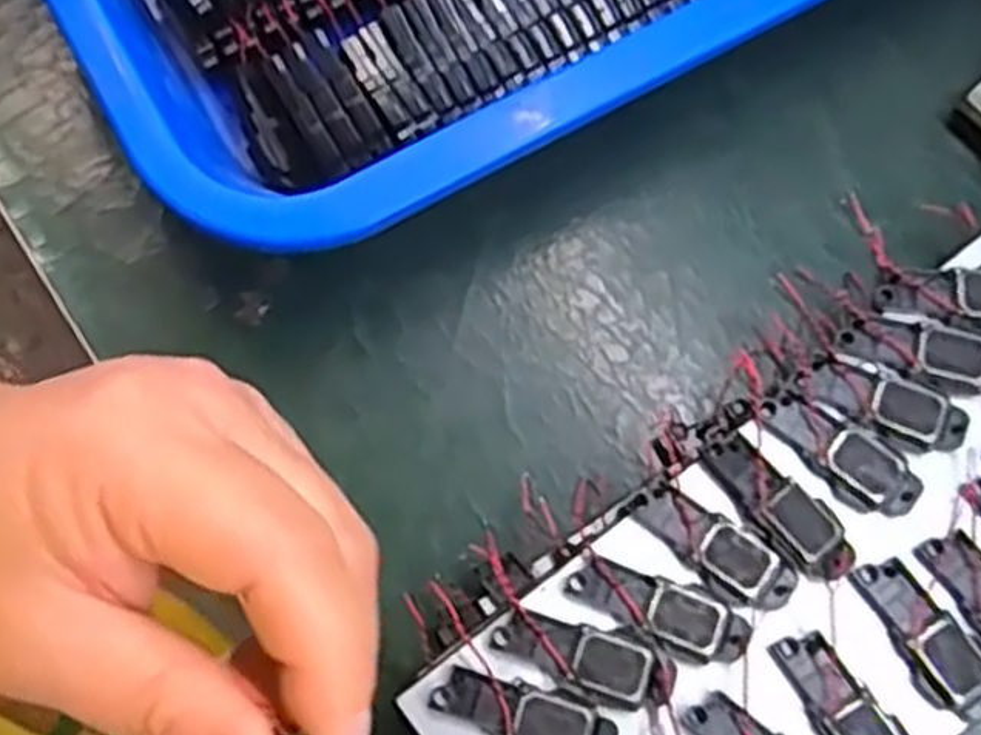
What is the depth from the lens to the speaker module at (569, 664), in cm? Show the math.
Edge pixels: (498, 625), (668, 697)
Real size across the view ≈ 4.0 cm
Size in pixels = sqrt((668 - 498)^2 + (697 - 625)^2) = 185 px
Focal length ≈ 1100 px
Depth = focal length * real size / size in pixels = 1100 * 4.0 / 185 = 23.8 cm
